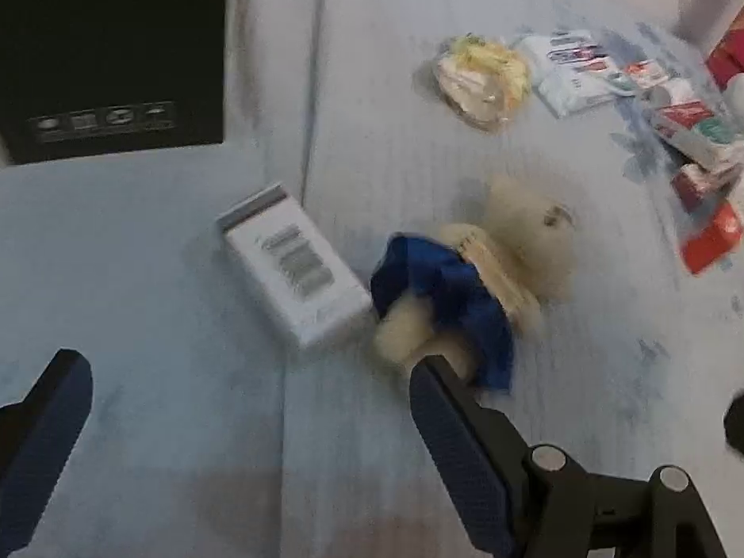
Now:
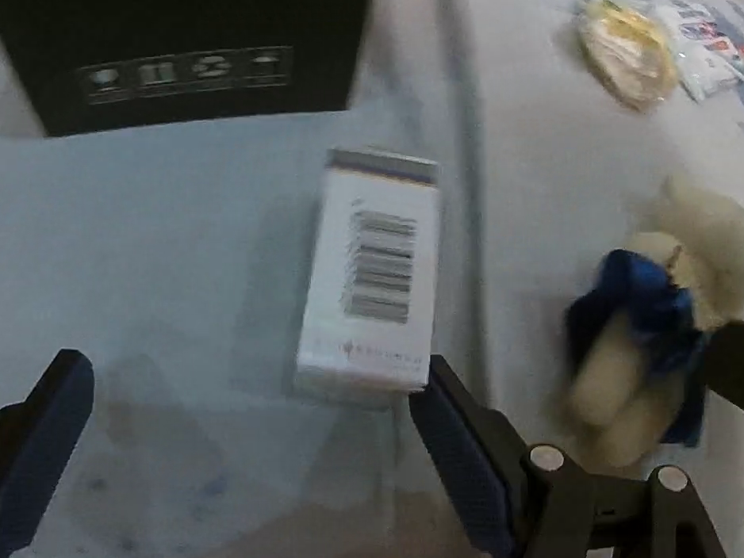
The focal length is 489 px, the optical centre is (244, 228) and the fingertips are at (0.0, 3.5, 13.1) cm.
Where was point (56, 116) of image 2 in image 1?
[17, 150]
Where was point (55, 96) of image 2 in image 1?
[16, 135]
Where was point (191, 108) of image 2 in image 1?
[109, 145]
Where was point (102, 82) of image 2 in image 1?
[47, 127]
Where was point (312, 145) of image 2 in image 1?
[199, 171]
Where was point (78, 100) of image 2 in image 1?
[32, 139]
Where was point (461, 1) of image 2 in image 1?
[330, 49]
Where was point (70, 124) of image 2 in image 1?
[26, 156]
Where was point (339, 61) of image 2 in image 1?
[208, 110]
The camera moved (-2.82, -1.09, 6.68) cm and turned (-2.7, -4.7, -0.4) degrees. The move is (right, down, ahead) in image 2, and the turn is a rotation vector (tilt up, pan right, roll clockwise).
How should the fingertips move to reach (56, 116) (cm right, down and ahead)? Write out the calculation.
In image 1: (17, 150)
Lens distortion: too large to triangulate
Depth by eye ≈ 15.3 cm
Right of the camera ≈ -6.3 cm
Down from the camera ≈ -3.8 cm
From the fingertips = (right, down, depth) − fingertips = (-6.3, -3.8, 15.3) − (0.0, 3.5, 13.1) = (-6.3, -7.3, 2.2) cm
Between the fingers? no
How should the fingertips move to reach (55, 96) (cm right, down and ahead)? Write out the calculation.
In image 1: (16, 135)
Lens distortion: too large to triangulate
Depth by eye ≈ 14.4 cm
Right of the camera ≈ -6.0 cm
Down from the camera ≈ -4.2 cm
From the fingertips = (right, down, depth) − fingertips = (-6.0, -4.2, 14.4) − (0.0, 3.5, 13.1) = (-6.0, -7.7, 1.3) cm
Between the fingers? no
